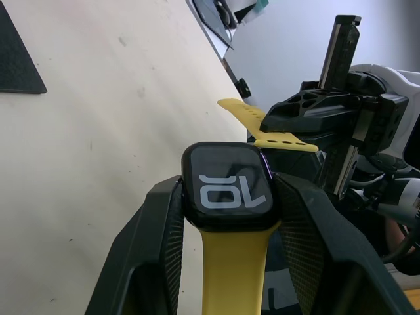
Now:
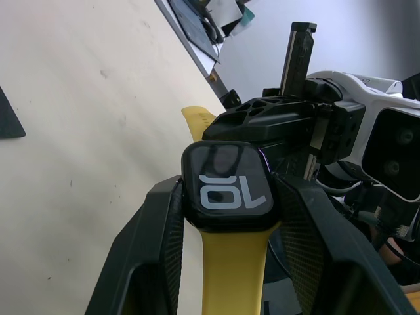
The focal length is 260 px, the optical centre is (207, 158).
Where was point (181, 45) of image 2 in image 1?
[197, 24]
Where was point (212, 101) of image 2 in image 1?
[226, 84]
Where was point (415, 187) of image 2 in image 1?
out of view
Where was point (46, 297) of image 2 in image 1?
hidden
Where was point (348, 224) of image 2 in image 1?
on the gripper
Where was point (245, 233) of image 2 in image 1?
on the gripper
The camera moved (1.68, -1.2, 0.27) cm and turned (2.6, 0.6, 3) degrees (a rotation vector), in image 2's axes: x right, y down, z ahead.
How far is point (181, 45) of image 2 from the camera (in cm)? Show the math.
Same point in image 1: (197, 24)
Lens distortion: small
With the camera's turn undone = (197, 24) rotated by (-2.6, -0.6, -3) degrees = (188, 39)
Parallax in x = 188 - 181 = 7 px, too small to triangulate
Estimated depth ≈ 55.6 cm
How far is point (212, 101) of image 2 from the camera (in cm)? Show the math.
Same point in image 1: (226, 84)
Lens distortion: small
With the camera's turn undone = (226, 84) rotated by (-2.6, -0.6, -3) degrees = (220, 96)
Parallax in x = 220 - 212 = 8 px, too small to triangulate
Estimated depth ≈ 57.1 cm
